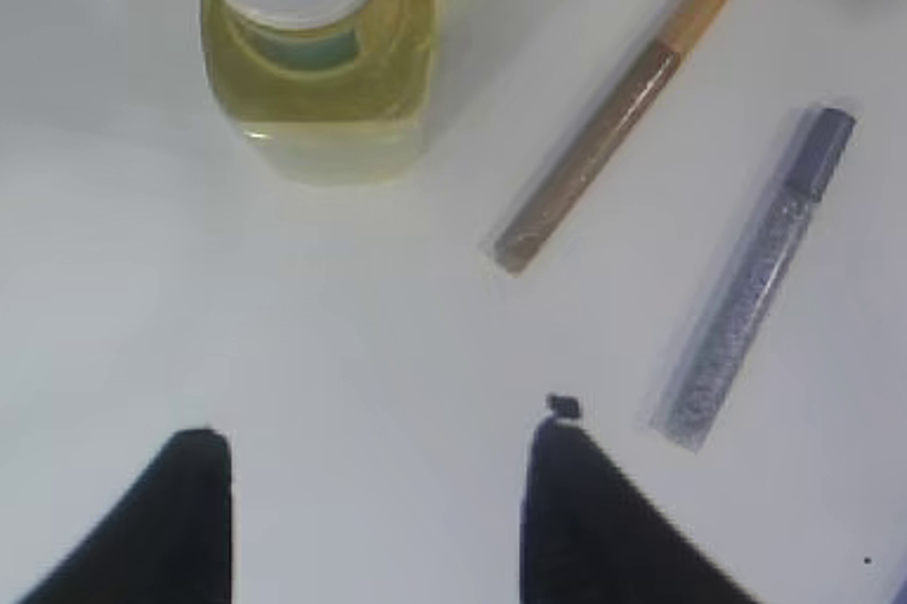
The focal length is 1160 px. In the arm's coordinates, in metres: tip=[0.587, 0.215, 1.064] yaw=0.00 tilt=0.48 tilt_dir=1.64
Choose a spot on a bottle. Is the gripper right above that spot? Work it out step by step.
Bottle: at (320, 17)
Going straight down, the gripper lands at: (394, 384)
Offset right in the picture ≈ -0.015 m
Offset up in the picture ≈ 0.083 m
Picture right, in the arm's axes = (cos(yaw), sin(yaw)) = (cos(0.00), sin(0.00)) = (1.000, 0.000)
Picture up, in the arm's axes = (-sin(yaw), cos(yaw)) = (0.000, 1.000)
Move = offset right · picture right + offset up · picture up = -0.015 · (1.000, 0.000) + 0.083 · (0.000, 1.000) = (-0.015, 0.083) m
Goal = tip + move = (0.587, 0.215) + (-0.015, 0.083) = (0.572, 0.298) m
Distance to move = √((-0.015)² + 0.083²) = 0.084 m
Lined up (within 0.02 m)? 0.084 ≥ 0.02, so no
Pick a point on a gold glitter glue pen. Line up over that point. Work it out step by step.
Gold glitter glue pen: at (655, 64)
Going straight down, the gripper lands at: (394, 384)
Offset right in the picture ≈ 0.092 m
Offset up in the picture ≈ 0.115 m
Picture right, in the arm's axes = (cos(yaw), sin(yaw)) = (cos(0.00), sin(0.00)) = (1.000, 0.000)
Picture up, in the arm's axes = (-sin(yaw), cos(yaw)) = (0.000, 1.000)
Move = offset right · picture right + offset up · picture up = 0.092 · (1.000, 0.000) + 0.115 · (0.000, 1.000) = (0.092, 0.115) m
Goal = tip + move = (0.587, 0.215) + (0.092, 0.115) = (0.679, 0.330) m
Distance to move = √(0.092² + 0.115²) = 0.147 m
Lined up before the move (within 0.02 m)? 0.147 ≥ 0.02, so no
